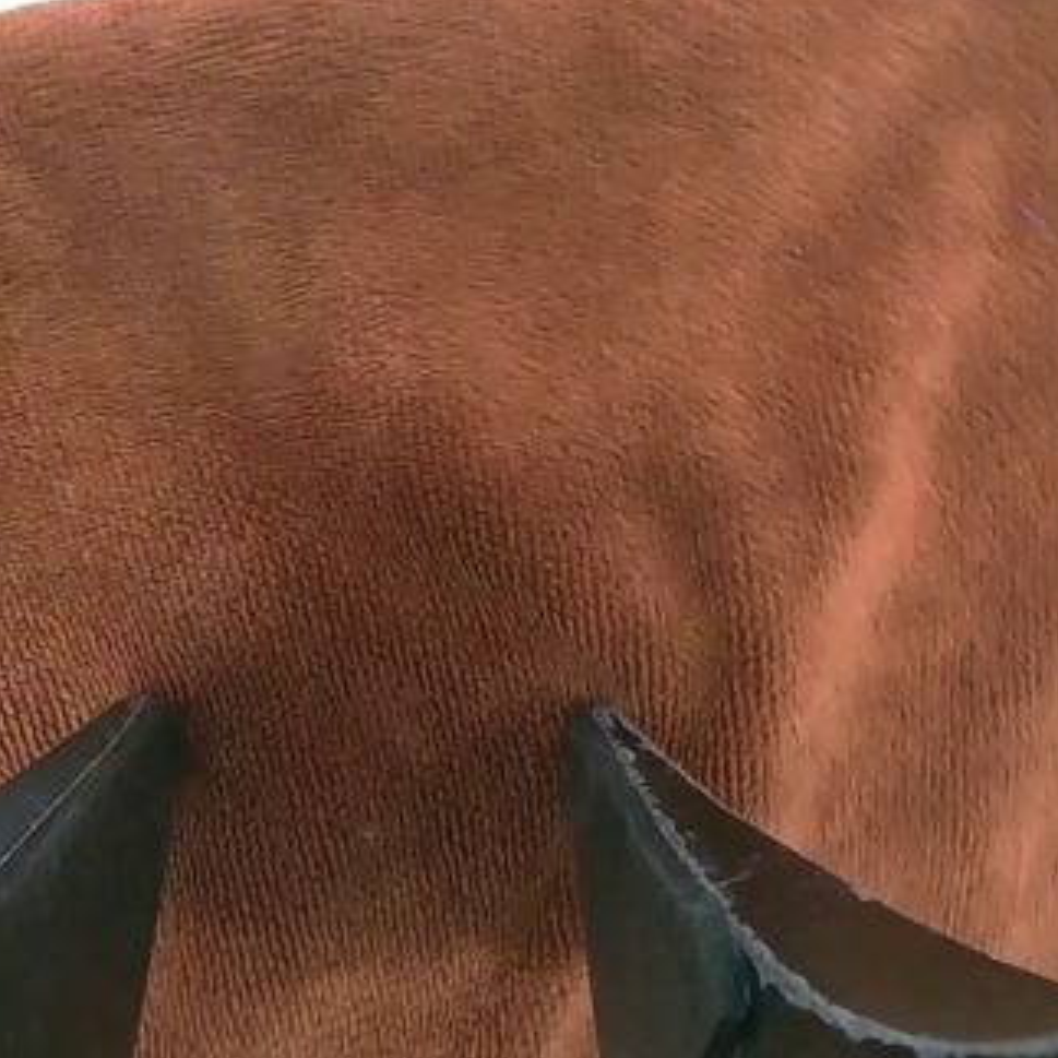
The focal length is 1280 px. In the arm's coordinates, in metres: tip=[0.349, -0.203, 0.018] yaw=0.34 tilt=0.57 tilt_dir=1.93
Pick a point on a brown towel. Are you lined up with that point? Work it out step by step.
Brown towel: pixel (856, 325)
Where the gripper would land: (366, 729)
Error right in the image ≈ 0.053 m
Error up in the image ≈ 0.047 m
Image right, in the arm's axes = (cos(yaw), sin(yaw)) = (cos(0.34), sin(0.34)) = (0.943, 0.333)
Image up, in the arm's axes = (-sin(yaw), cos(yaw)) = (-0.333, 0.943)
Move = error right × image right + error up × image up = 0.053 × (0.943, 0.333) + 0.047 × (-0.333, 0.943) = (0.034, 0.062) m
New position = tip + move = (0.349, -0.203) + (0.034, 0.062) = (0.383, -0.141) m
Length of the move = √(0.034² + 0.062²) = 0.071 m
Lined up (within 0.02 m)? 0.071 ≥ 0.02, so no
